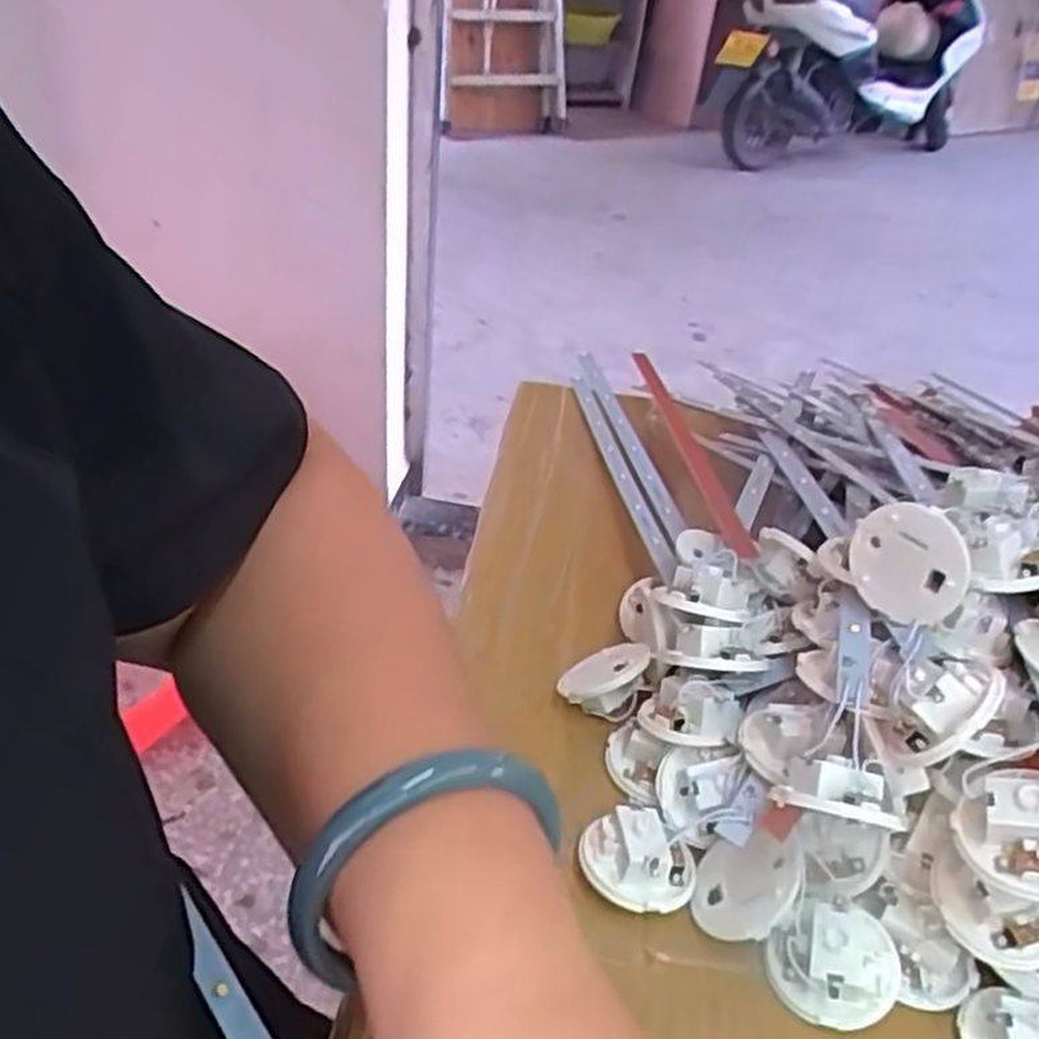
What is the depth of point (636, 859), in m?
0.287
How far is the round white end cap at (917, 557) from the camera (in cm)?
29.5
